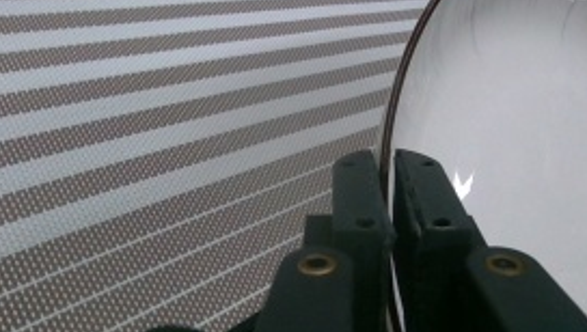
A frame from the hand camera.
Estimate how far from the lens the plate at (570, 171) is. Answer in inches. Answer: Roughly 7.0 inches from the viewpoint.
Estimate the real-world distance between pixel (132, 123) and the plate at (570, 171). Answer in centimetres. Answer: 18.3 centimetres or so.
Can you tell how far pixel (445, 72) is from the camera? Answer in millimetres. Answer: About 156 millimetres from the camera.
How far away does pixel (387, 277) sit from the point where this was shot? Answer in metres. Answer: 0.078 metres, roughly.
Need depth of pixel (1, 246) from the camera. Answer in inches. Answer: Close to 6.3 inches.
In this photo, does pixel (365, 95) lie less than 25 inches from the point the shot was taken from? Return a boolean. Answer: True
